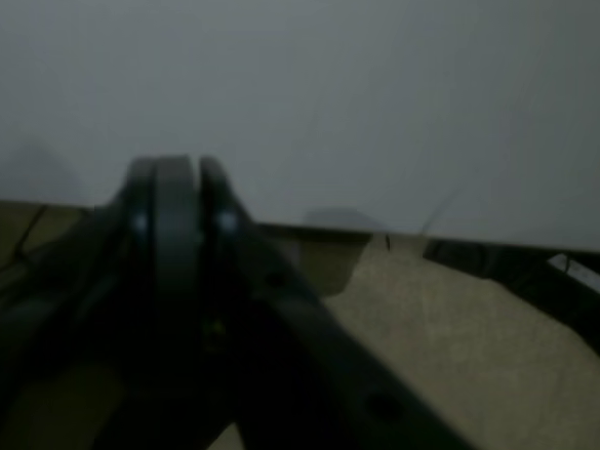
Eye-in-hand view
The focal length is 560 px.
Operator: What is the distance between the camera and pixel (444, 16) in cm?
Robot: 16.0 cm
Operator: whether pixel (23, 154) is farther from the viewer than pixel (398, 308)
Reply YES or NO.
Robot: NO
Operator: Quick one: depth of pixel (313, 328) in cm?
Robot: 7.8 cm
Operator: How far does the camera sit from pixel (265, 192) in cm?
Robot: 18.6 cm
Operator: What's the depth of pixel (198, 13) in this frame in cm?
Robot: 17.7 cm
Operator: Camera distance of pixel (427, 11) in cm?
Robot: 16.1 cm
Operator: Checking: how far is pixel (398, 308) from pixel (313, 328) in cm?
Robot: 96.0 cm
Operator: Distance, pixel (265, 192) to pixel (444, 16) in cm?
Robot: 7.1 cm
